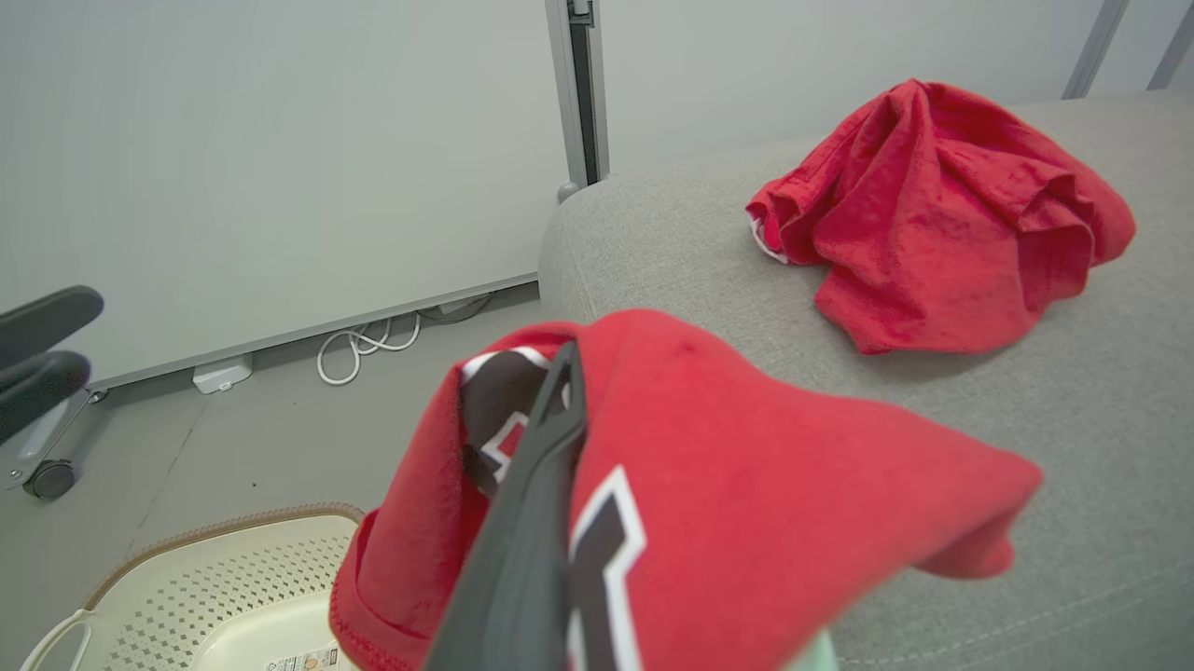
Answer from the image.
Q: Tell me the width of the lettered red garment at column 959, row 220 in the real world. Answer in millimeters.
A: 144 mm.
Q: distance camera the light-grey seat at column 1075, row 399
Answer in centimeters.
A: 22.2 cm.
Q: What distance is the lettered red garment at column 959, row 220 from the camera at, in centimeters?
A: 21.8 cm.
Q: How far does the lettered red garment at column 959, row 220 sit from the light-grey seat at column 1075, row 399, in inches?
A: 4.5 in.
